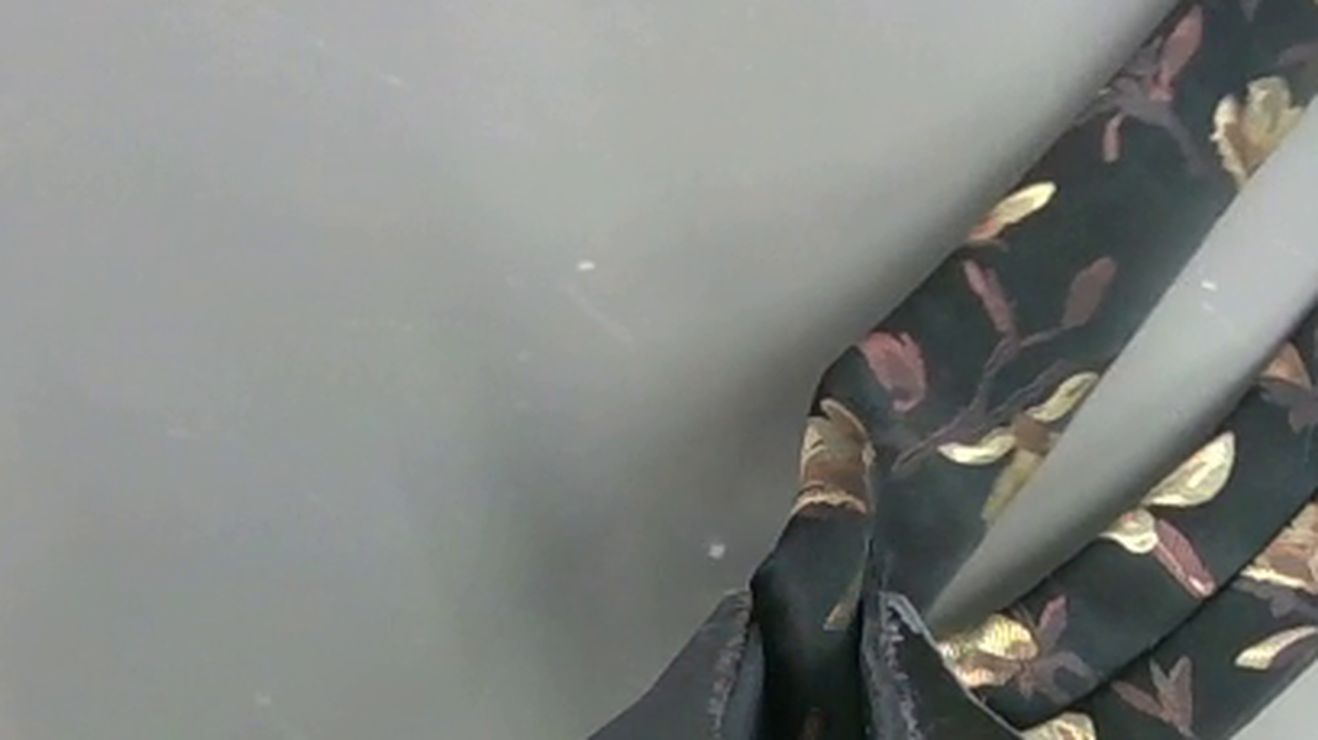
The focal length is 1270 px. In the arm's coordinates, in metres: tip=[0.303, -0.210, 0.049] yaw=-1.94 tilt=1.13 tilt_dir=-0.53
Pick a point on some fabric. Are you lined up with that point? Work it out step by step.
Fabric: at (941, 412)
Going straight down, the gripper lands at: (812, 626)
Error right in the image ≈ 0.027 m
Error up in the image ≈ 0.034 m
Image right, in the arm's axes = (cos(yaw), sin(yaw)) = (cos(-1.94), sin(-1.94)) = (-0.361, -0.933)
Image up, in the arm's axes = (-sin(yaw), cos(yaw)) = (0.933, -0.361)
Move = error right × image right + error up × image up = 0.027 × (-0.361, -0.933) + 0.034 × (0.933, -0.361) = (0.022, -0.037) m
New position = tip + move = (0.303, -0.210) + (0.022, -0.037) = (0.325, -0.247) m
Distance to move = √(0.022² + (-0.037)²) = 0.043 m
Lined up (within 0.02 m)? 0.043 ≥ 0.02, so no
